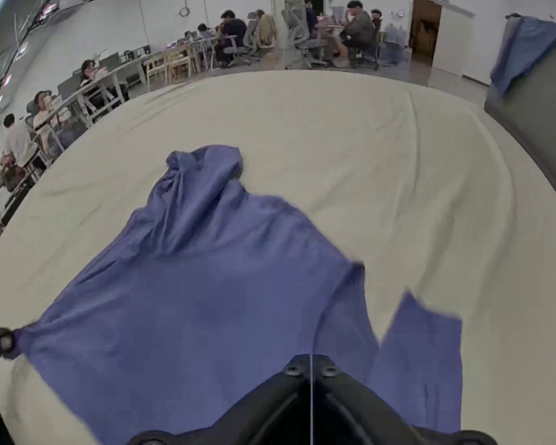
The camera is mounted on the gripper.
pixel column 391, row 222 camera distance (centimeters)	25.8
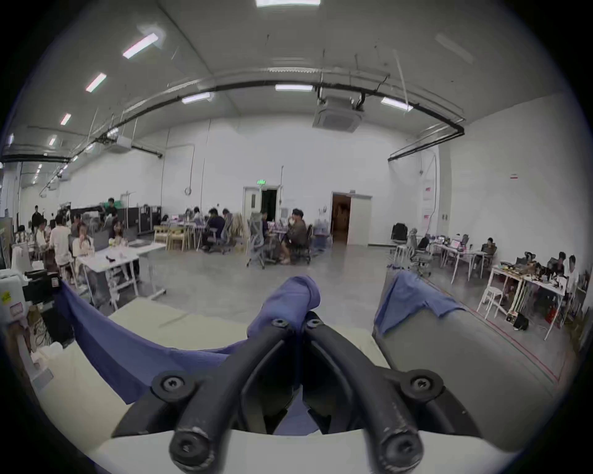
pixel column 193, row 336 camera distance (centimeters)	88.9
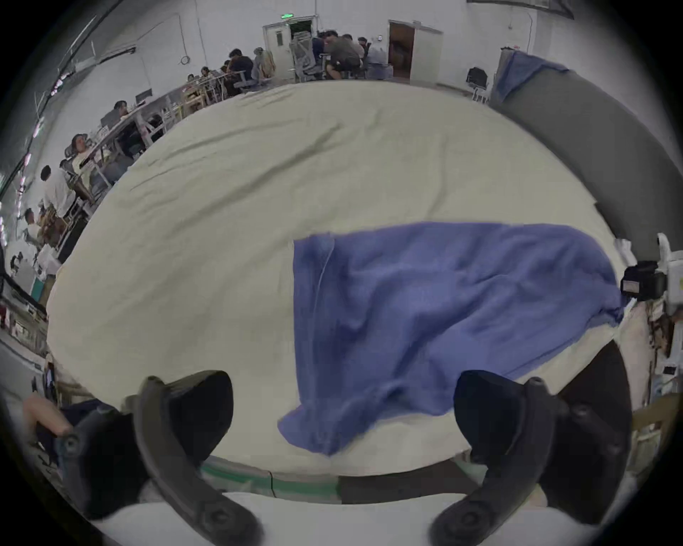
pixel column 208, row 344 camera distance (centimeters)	16.5
